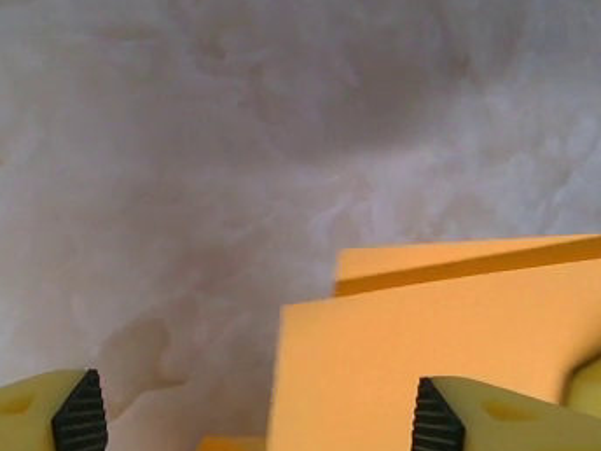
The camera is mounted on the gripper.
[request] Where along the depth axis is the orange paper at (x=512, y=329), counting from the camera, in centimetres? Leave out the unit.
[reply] 14.6
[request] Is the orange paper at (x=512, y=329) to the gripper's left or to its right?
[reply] right
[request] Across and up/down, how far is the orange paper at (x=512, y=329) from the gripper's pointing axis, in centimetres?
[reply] 5.4 right, then 2.5 down
